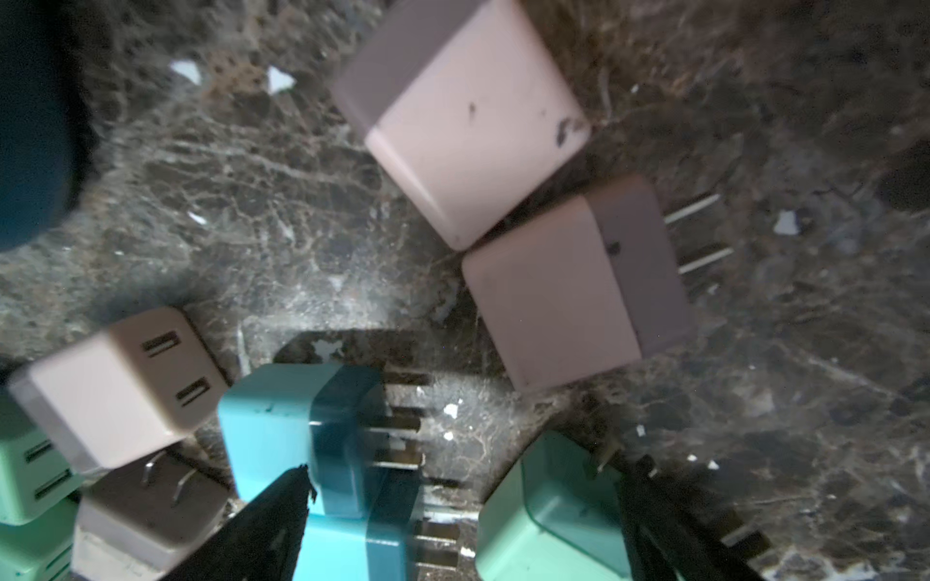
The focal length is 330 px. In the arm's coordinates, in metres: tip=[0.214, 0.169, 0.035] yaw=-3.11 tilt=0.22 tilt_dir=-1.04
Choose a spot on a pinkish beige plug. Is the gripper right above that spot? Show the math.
Pinkish beige plug: pixel (453, 95)
Going straight down, the gripper lands at: (470, 423)
Offset right in the picture: about -0.002 m
Offset up in the picture: about 0.093 m
Picture right, in the arm's axes = (cos(yaw), sin(yaw)) = (cos(-3.11), sin(-3.11)) = (-1.000, -0.032)
Picture up, in the arm's axes = (-sin(yaw), cos(yaw)) = (0.032, -1.000)
Move = offset right * picture right + offset up * picture up = -0.002 * (-1.000, -0.032) + 0.093 * (0.032, -1.000) = (0.005, -0.093) m
Goal = tip + move = (0.214, 0.169) + (0.005, -0.093) = (0.219, 0.076) m
Distance to move = sqrt(0.005^2 + (-0.093)^2) = 0.093 m
Lined up (within 0.02 m)? 0.093 >= 0.02, so no
